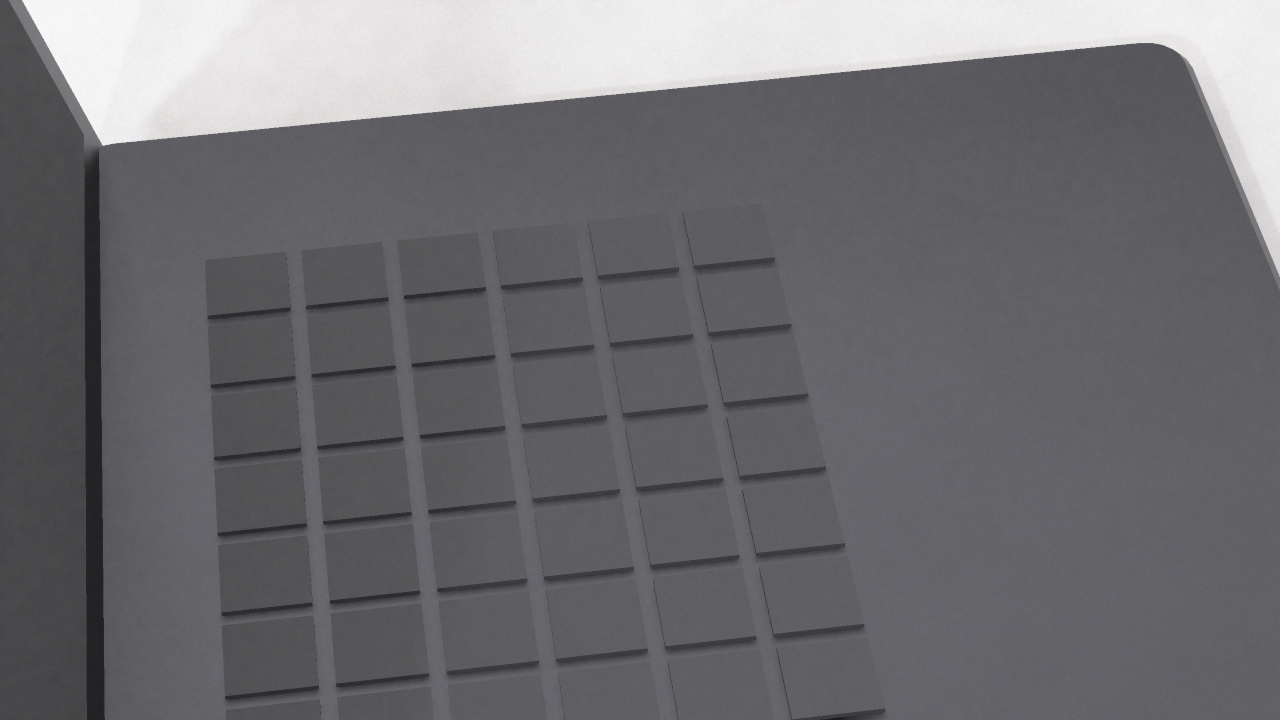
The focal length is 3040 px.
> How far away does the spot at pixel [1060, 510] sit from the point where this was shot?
21.6 in
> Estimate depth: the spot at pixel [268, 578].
21.2 in
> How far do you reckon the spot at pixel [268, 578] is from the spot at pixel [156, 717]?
1.4 in
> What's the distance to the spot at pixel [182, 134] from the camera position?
25.4 in
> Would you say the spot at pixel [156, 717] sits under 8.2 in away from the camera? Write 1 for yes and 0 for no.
0
